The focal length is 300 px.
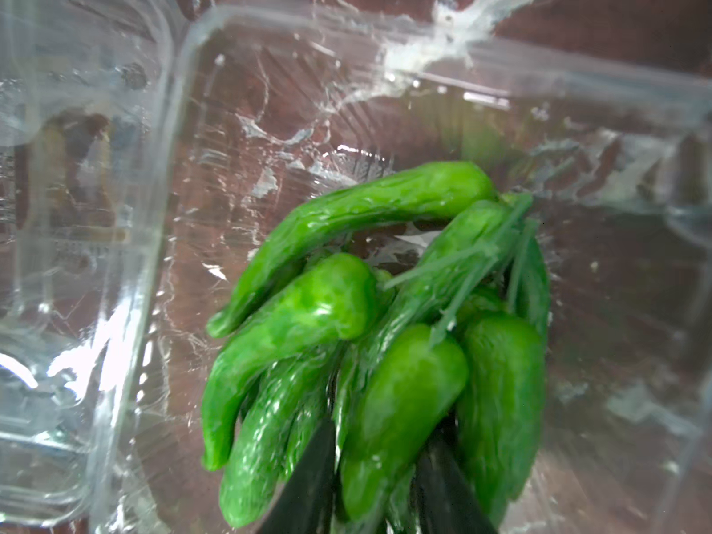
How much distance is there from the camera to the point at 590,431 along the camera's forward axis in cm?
10.0

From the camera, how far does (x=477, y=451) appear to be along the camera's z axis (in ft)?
0.246

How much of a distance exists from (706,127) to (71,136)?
0.966 feet

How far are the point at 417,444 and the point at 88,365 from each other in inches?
8.65

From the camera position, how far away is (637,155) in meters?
0.089

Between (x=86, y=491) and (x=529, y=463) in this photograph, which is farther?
(x=86, y=491)

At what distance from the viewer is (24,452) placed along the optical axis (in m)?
0.229

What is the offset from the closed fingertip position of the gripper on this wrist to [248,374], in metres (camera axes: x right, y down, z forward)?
(-0.042, -0.016, 0.007)

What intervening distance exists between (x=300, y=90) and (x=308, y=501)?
135 millimetres

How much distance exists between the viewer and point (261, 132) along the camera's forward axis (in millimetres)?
139

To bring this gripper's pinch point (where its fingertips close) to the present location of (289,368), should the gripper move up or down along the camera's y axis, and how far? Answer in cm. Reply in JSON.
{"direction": "up", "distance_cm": 1.9}

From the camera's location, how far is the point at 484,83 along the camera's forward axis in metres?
0.104

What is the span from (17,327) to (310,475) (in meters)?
0.271

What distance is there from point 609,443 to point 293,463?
0.108m

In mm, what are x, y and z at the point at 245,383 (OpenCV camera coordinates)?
(-37, 37, 105)

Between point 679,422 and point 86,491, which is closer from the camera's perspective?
point 679,422

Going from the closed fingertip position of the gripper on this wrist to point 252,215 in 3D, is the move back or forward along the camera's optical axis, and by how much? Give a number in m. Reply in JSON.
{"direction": "forward", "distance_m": 0.048}

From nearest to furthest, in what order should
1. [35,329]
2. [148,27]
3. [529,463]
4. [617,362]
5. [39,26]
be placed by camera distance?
1. [529,463]
2. [617,362]
3. [148,27]
4. [39,26]
5. [35,329]

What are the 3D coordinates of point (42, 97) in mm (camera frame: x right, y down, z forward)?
(-193, -97, 194)

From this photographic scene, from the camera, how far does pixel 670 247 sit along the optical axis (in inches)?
3.47

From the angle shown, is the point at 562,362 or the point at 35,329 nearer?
the point at 562,362

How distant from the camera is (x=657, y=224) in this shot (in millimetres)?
89

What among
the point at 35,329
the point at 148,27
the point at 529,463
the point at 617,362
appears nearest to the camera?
the point at 529,463

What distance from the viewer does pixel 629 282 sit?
9.3 cm

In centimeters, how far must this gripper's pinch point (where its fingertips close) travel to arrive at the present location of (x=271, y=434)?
3.4

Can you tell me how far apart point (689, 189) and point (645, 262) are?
0.076 feet

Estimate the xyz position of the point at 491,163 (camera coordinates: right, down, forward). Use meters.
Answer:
(0.049, -0.035, 0.105)
